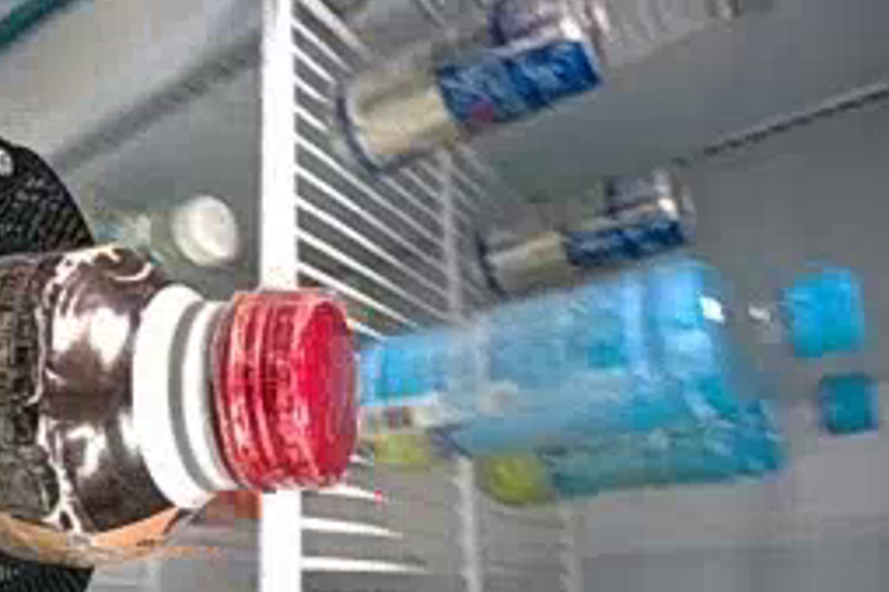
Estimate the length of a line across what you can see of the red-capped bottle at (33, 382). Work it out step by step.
True size: about 5.5 cm
Opposite edges: (33, 257), (33, 558)
Size in pixels = 558 - 257 = 301 px
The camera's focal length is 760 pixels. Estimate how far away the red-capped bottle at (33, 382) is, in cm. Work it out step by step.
Depth = focal length * true size / size in pixels = 760 * 5.5 / 301 = 13.9 cm
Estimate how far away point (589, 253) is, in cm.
46.8
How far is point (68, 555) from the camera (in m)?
0.140
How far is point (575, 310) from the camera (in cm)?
30.4
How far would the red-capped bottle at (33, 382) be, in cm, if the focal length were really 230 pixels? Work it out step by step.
Depth = focal length * true size / size in pixels = 230 * 5.5 / 301 = 4.2 cm
